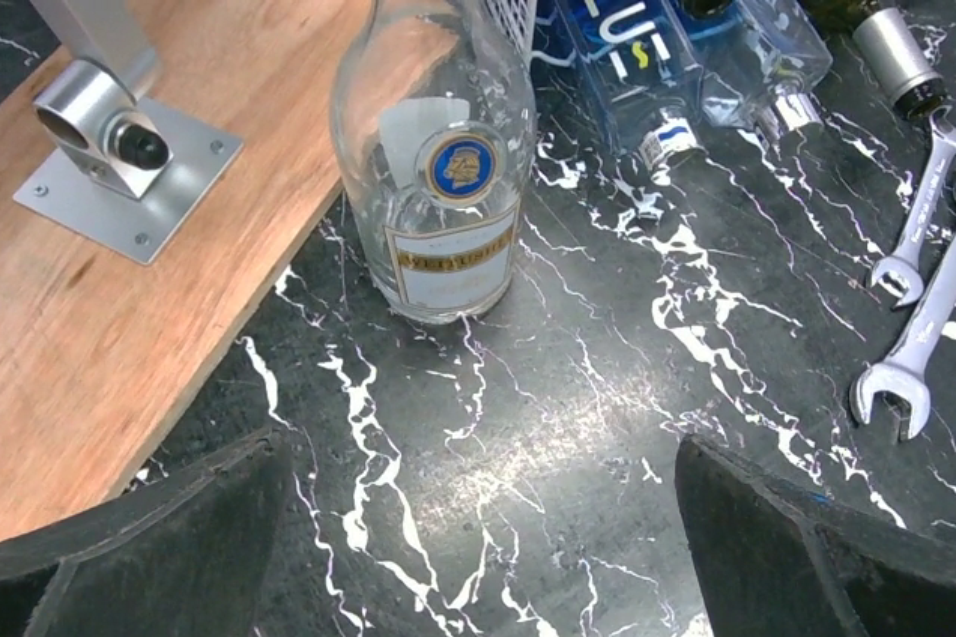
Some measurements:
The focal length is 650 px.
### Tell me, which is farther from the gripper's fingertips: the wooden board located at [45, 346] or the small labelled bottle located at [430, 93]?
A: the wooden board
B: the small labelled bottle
A

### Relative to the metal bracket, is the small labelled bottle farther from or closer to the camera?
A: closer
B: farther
A

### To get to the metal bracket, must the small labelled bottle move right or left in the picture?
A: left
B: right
A

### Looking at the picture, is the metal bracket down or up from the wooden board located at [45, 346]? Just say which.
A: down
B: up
B

